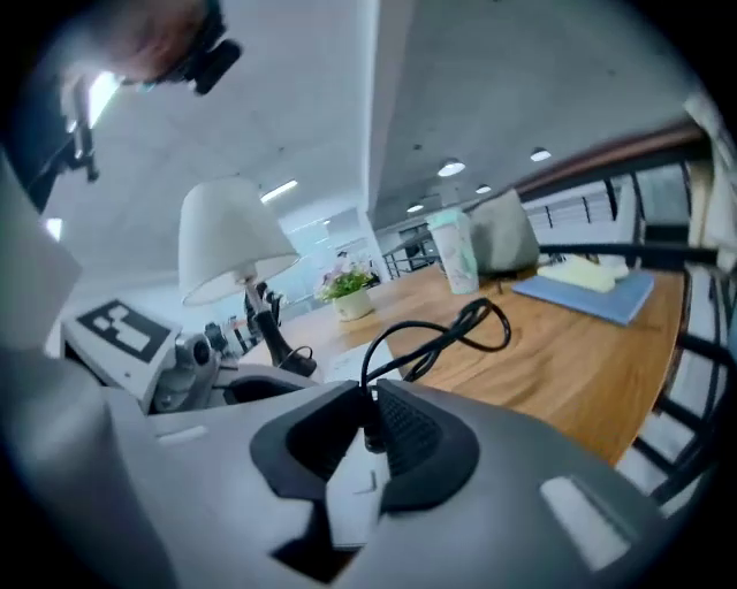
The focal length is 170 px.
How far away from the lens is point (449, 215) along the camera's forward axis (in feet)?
1.066

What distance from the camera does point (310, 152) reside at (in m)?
2.815

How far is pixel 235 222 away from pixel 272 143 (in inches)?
143.70

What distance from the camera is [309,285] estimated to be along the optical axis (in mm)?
4073

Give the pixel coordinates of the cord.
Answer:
(443, 335)

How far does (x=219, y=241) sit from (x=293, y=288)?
422.1 cm

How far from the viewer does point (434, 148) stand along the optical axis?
3331 millimetres

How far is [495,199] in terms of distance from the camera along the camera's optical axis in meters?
0.325

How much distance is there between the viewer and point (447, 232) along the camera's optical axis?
0.339m

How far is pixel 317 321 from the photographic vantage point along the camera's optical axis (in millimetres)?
670

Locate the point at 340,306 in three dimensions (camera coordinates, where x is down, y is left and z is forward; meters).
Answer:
(0.040, 0.085, 0.512)

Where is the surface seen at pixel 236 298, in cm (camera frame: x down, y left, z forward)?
(14.0, 354.0, 400.5)

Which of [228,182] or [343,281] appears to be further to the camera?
[343,281]

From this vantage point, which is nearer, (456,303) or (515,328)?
(515,328)

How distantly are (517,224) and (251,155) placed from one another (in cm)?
400.9

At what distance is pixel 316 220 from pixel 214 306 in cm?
382.4

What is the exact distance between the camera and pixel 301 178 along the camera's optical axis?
3.305 m
